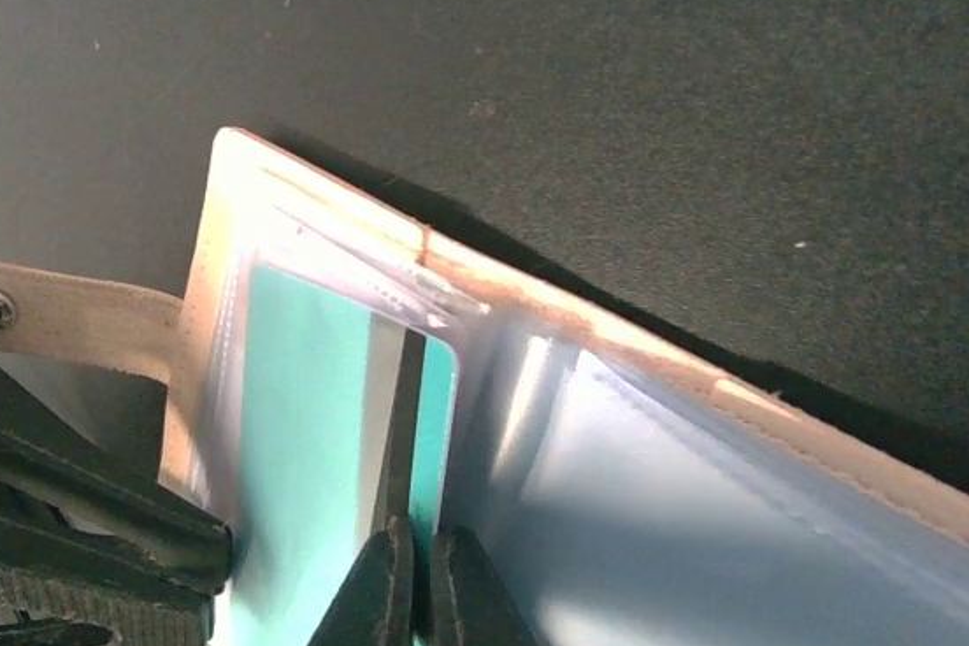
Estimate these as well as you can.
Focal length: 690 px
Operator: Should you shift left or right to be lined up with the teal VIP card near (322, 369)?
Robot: Left, judging by the image.
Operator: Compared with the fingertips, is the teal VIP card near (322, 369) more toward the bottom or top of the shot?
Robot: The teal VIP card near (322, 369) is nearer the top of the shot than the fingertips.
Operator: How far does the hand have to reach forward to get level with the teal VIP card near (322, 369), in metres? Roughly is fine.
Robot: About 0.03 metres along the axis.
